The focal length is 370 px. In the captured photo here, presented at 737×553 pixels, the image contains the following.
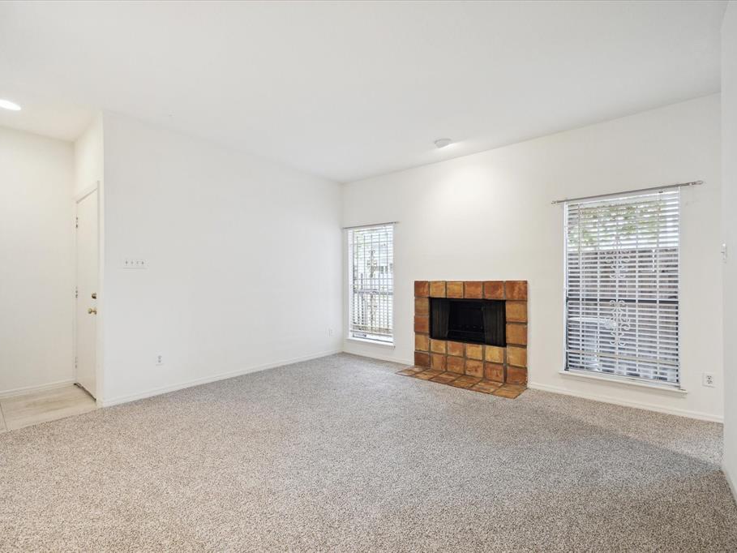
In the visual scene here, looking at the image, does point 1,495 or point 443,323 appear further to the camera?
point 443,323

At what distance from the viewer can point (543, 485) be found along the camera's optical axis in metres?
2.16

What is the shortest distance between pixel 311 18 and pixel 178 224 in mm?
2572

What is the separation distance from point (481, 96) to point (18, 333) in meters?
5.04

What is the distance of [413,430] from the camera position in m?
2.91

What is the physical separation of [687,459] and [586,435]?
555 mm

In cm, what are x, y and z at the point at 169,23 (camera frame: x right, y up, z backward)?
(-119, 151, -216)

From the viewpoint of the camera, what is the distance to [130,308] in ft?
11.4

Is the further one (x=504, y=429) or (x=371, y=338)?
(x=371, y=338)

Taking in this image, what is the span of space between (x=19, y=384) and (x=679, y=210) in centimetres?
650

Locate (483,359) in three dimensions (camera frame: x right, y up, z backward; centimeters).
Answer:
(133, -97, -442)

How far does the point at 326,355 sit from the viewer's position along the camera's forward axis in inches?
217

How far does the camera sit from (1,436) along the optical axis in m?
2.67

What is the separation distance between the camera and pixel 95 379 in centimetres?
348

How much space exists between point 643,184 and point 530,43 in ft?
6.13

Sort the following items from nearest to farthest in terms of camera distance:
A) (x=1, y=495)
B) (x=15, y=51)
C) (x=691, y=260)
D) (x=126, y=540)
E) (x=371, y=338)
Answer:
(x=126, y=540) < (x=1, y=495) < (x=15, y=51) < (x=691, y=260) < (x=371, y=338)

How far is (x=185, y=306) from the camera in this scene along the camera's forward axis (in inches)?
154

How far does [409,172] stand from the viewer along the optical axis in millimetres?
5152

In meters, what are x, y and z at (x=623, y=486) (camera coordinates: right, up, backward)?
(1.42, -1.18, -2.18)

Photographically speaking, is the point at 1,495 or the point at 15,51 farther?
the point at 15,51

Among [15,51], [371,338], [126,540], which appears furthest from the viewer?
[371,338]

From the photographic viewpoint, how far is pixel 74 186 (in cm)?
401

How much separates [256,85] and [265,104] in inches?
12.5
